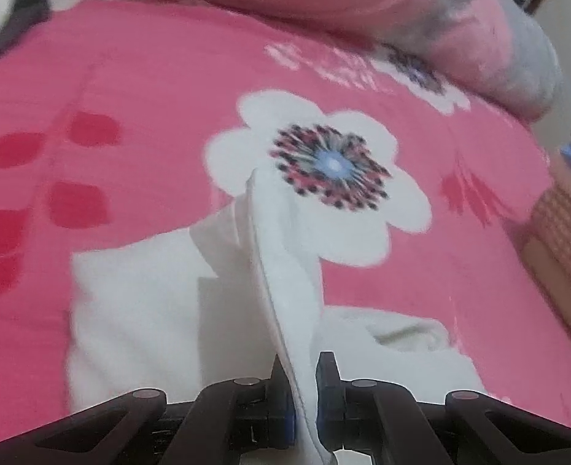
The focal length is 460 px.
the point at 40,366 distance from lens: 0.210 metres
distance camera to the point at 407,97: 0.651 metres
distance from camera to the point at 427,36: 0.719 metres
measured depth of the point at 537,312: 0.434 metres
